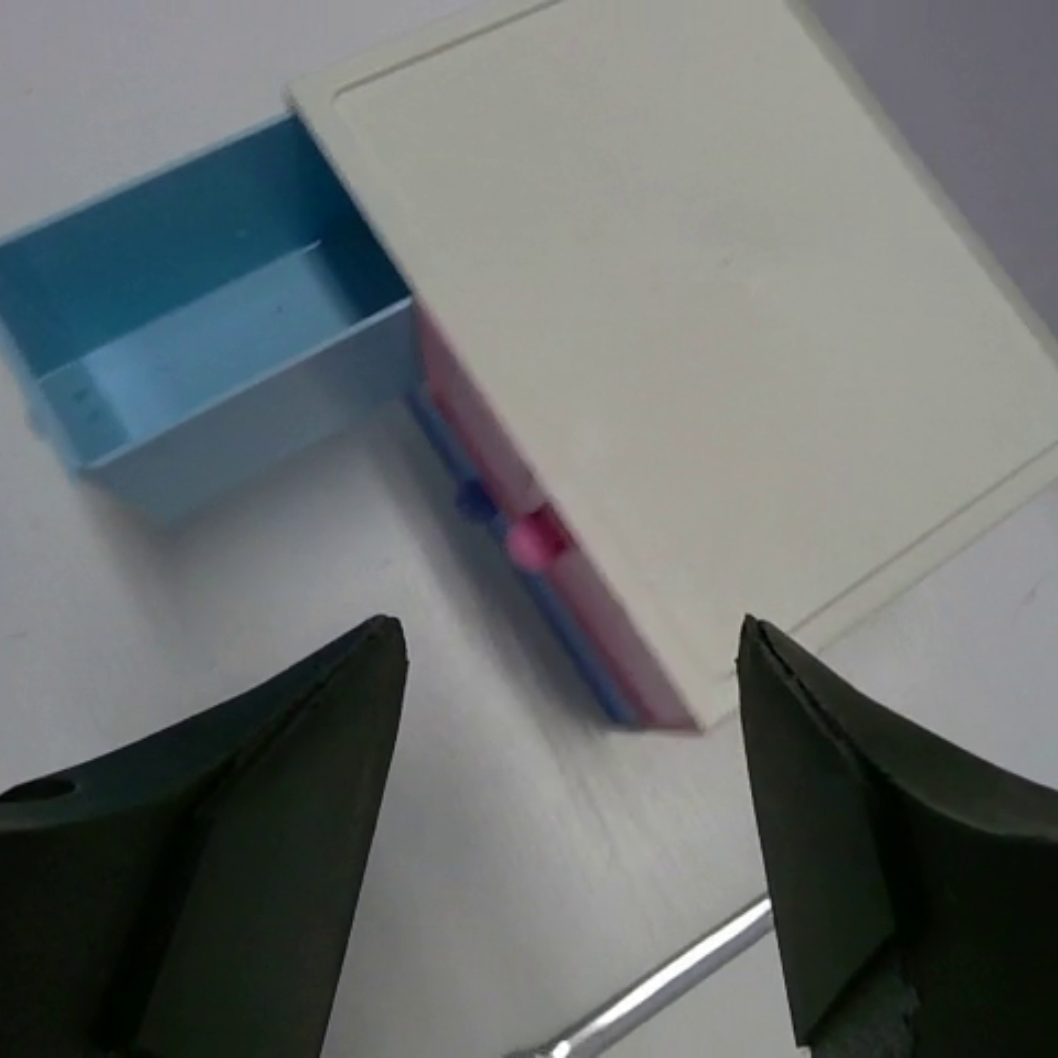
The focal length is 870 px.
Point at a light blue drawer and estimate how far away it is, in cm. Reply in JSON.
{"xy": [201, 320], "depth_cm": 31.3}
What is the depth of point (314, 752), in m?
0.105
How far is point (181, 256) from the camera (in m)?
0.289
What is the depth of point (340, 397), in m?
0.292
